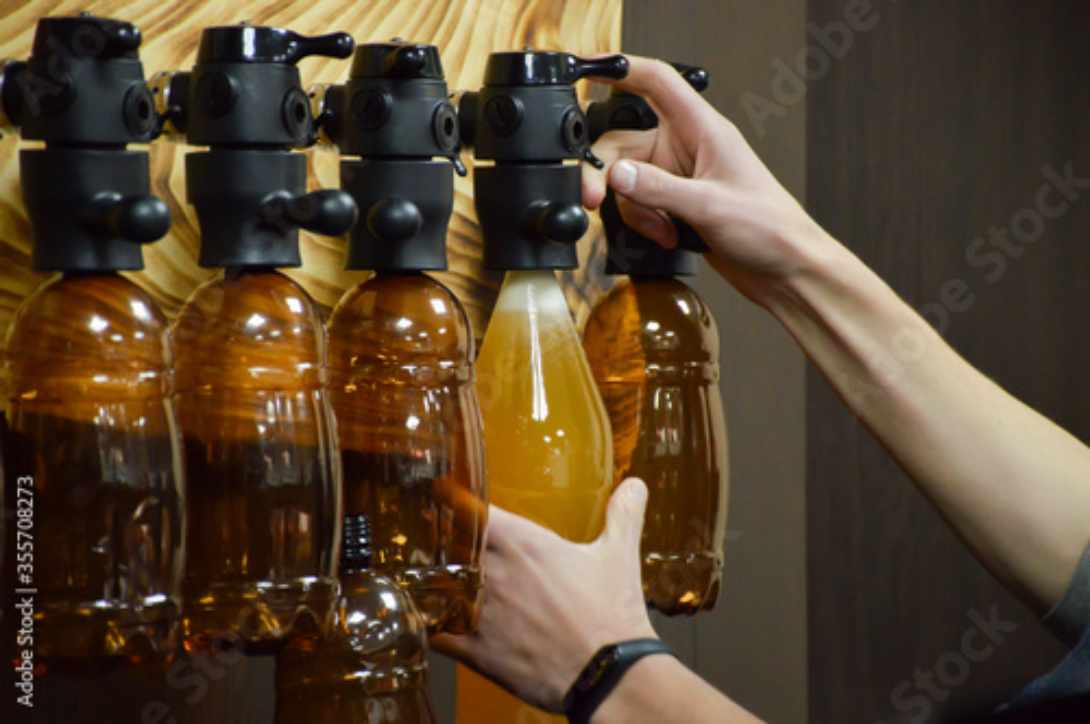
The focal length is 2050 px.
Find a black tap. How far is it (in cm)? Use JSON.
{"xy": [253, 145], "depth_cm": 114.3}
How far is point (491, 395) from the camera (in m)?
1.324
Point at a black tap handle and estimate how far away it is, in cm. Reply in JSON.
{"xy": [269, 44], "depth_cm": 113.3}
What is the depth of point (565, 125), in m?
1.288
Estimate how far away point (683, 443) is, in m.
1.417
